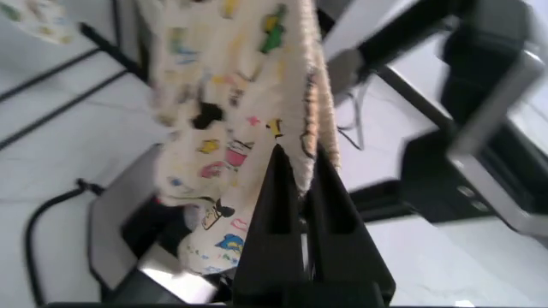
From where this photo was taken, how far away is point (69, 204)? (Unit: centimetres) Digits only.
=> 87.3
Estimate depth: point (56, 162). (Unit: centimetres) Digits only.
=> 90.9
hey which is further back, point (14, 282) or point (151, 129)
=> point (151, 129)
Measure how far point (151, 129) and point (56, 162) are from each other. (Unit: centimetres) Digits only.
=> 32.6
i need the depth for point (114, 130)
(Unit: centimetres) Digits only.
=> 103.4
Tell me the distance between point (14, 282) and point (147, 79). (Unit: centimetres) Digits only.
=> 81.2
